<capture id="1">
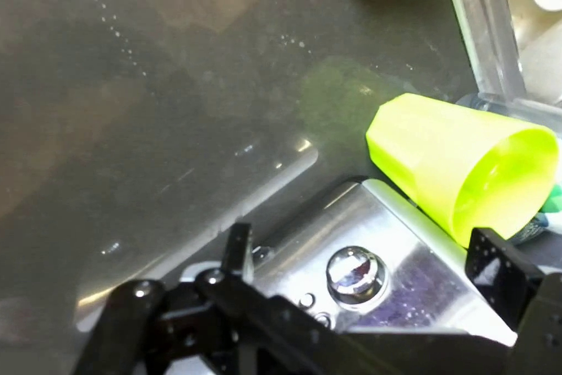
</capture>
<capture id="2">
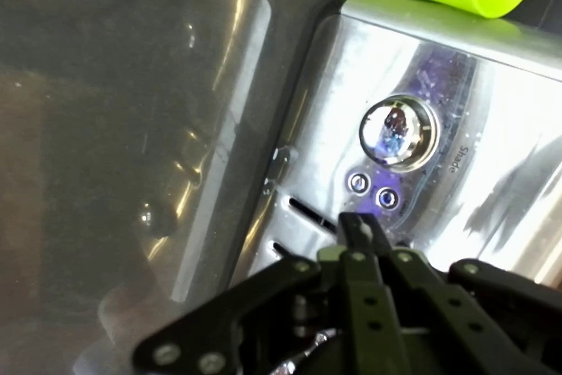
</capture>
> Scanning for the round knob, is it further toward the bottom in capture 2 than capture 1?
No
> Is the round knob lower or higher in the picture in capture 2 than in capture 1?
Higher
